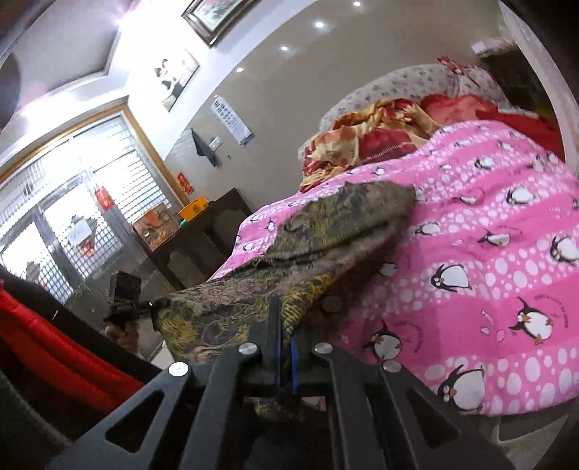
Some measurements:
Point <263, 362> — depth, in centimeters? 7.3cm.
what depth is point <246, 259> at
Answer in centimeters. 73.0cm.
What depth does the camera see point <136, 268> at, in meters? 2.167m.
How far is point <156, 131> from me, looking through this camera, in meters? 2.268m.
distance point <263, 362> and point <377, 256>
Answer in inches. 13.1in.
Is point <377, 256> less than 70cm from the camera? Yes.
